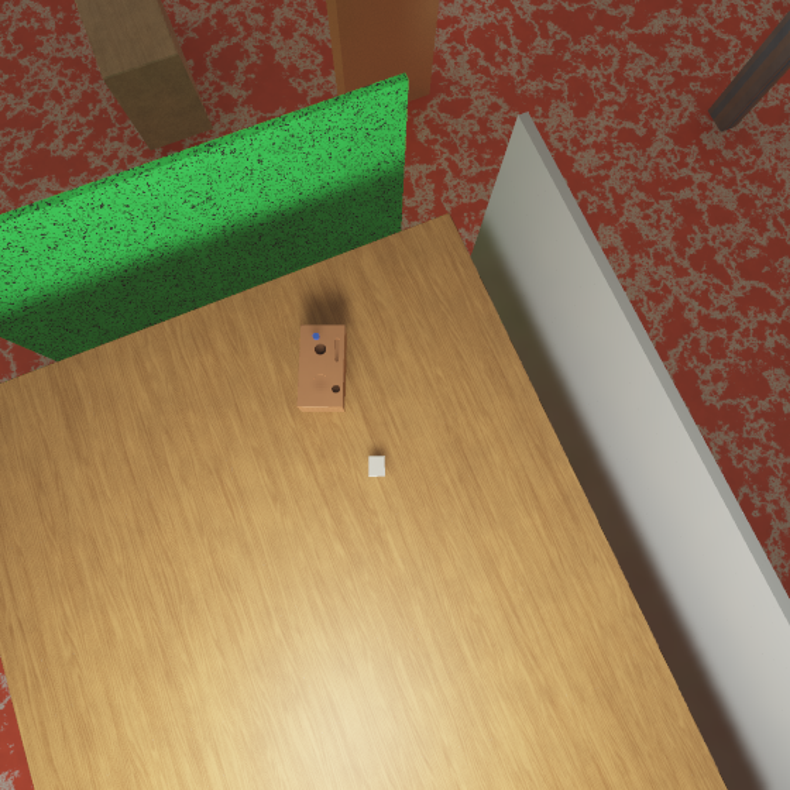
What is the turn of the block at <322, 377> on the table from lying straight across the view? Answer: 89°
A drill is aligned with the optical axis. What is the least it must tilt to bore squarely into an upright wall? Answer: 78°
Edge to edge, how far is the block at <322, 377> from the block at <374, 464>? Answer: 107mm
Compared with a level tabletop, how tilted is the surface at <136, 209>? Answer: 90°
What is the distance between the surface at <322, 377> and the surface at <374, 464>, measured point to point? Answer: 205mm
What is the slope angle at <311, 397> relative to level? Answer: 0°
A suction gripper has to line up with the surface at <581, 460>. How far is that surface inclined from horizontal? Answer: 90°
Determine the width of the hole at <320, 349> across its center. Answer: 24mm
